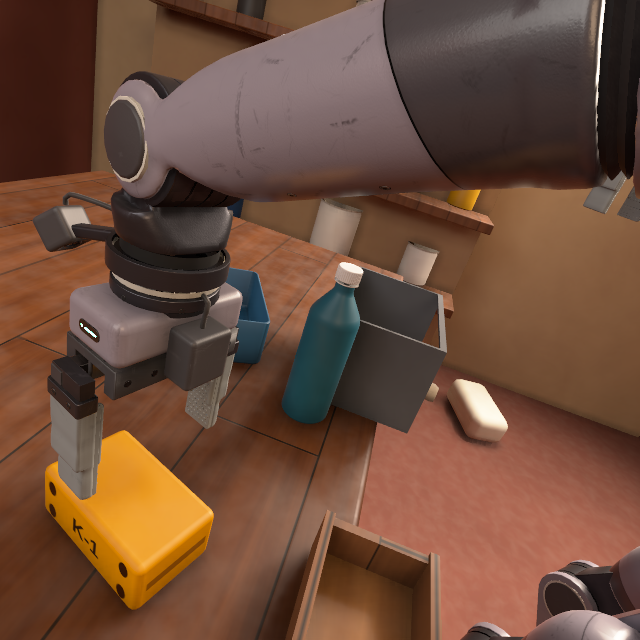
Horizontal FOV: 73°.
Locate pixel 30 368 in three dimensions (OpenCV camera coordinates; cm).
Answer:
(-32.3, 5.4, 48.6)

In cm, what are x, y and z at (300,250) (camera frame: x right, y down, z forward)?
(-4.9, -17.6, 109.9)

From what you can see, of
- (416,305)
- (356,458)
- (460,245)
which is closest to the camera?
(356,458)

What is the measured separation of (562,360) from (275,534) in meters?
2.343

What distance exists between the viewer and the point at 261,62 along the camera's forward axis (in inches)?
6.07

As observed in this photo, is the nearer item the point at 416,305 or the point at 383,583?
the point at 383,583

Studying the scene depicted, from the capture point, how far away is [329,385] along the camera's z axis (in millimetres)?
508

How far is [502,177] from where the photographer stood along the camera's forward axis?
126mm

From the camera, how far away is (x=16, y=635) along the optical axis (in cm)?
27.9

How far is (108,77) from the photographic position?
227.9cm

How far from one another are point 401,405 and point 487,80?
1.592 ft

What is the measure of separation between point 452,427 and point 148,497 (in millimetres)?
1839

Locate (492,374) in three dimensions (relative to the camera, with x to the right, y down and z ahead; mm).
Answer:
(968, 306, 2441)

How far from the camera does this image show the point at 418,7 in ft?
0.384

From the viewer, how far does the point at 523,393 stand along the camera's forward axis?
96.18 inches

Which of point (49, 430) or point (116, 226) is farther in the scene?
point (49, 430)

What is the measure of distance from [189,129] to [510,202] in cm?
218.3

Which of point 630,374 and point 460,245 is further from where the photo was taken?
point 630,374

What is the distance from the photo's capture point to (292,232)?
6.648 feet

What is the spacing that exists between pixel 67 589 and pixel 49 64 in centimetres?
243.5

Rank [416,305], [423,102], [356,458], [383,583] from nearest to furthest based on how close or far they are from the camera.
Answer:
[423,102] → [383,583] → [356,458] → [416,305]

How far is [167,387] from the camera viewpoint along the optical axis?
1.710ft

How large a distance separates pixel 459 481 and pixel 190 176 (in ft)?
5.725
